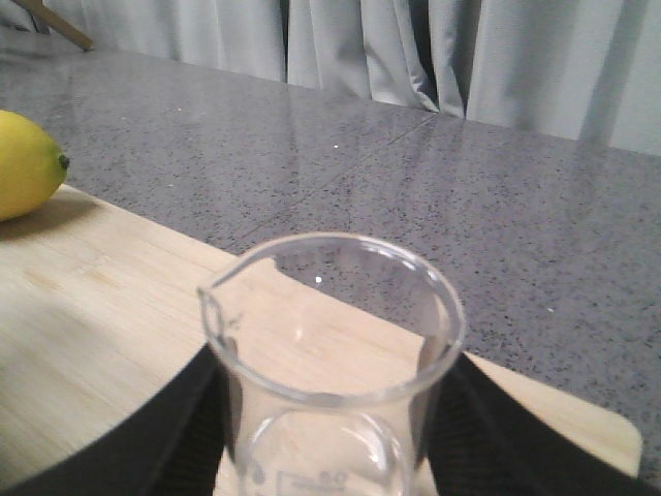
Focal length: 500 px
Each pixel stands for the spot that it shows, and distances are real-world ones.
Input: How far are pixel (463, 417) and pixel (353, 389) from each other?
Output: 51 millimeters
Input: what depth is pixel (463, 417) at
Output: 88 millimeters
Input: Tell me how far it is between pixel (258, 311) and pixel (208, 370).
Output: 20 millimeters
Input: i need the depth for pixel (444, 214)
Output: 343 millimeters
